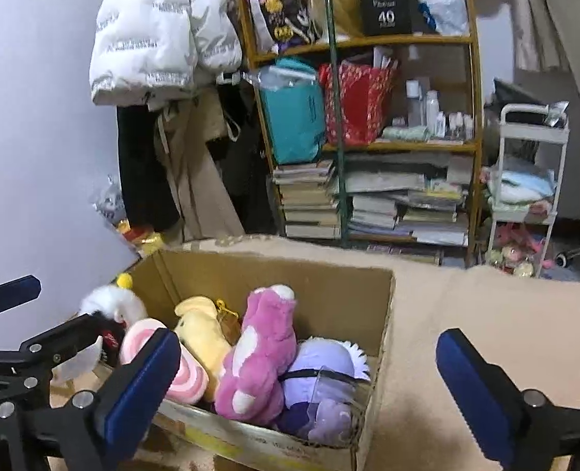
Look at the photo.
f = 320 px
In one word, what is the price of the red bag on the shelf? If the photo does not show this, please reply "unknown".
Unknown

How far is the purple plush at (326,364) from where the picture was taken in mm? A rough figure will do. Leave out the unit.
233

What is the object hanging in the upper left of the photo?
A white puffer jacket

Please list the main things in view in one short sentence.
In view are a box of plush toys, a shelf with bags, bottles and stacked papers, hanging clothes, a white cart and dark gripper fingers.

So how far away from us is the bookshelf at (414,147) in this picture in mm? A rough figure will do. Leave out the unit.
877

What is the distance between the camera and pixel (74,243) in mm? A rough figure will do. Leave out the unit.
1033

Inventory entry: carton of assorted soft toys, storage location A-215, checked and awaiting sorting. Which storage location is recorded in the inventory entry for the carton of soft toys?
The recorded storage location is A-215.

